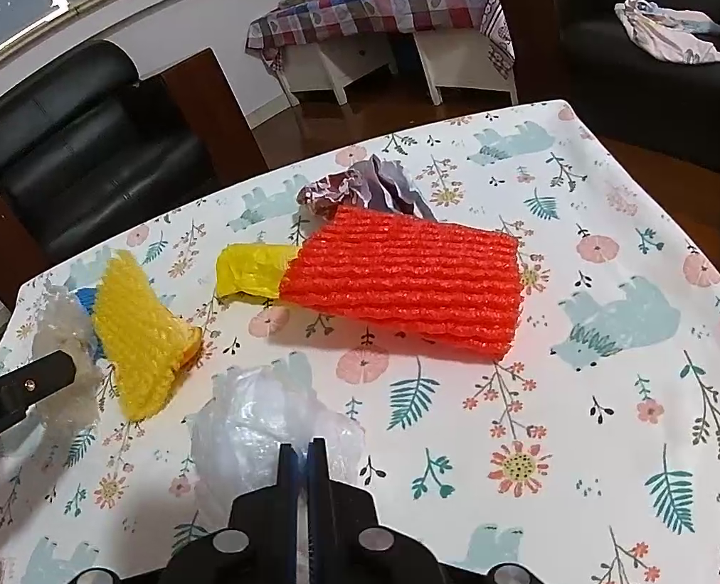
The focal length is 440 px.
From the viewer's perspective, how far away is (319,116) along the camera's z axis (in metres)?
1.93

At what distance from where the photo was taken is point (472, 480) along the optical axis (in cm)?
13.4

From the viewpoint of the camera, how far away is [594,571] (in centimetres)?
9.9

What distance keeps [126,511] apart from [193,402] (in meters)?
0.06

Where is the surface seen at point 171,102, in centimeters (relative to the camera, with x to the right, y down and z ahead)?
(-51.1, -55.7, 108.5)

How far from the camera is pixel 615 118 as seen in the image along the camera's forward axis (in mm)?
1068

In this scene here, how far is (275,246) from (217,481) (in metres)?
0.13

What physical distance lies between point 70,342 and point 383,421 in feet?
0.55

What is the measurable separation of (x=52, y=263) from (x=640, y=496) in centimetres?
124.9

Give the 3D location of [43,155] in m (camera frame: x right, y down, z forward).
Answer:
(-1.076, -0.523, 1.189)

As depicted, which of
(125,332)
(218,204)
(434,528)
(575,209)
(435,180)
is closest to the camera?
(434,528)

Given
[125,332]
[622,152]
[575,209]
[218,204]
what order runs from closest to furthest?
[125,332]
[575,209]
[218,204]
[622,152]

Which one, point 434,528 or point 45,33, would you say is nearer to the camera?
point 434,528

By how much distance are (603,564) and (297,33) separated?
2.10 meters

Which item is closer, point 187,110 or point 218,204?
point 218,204

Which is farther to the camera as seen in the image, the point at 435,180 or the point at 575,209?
the point at 435,180

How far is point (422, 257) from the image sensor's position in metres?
0.17

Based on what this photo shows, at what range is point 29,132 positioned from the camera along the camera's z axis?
1.17 m

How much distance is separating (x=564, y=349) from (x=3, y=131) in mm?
1751

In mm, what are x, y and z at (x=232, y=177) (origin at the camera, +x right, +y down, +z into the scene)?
(-386, -363, 1296)

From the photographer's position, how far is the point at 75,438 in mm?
198

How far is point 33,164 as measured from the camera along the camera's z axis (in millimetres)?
1168

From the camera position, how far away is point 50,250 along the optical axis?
0.94 metres
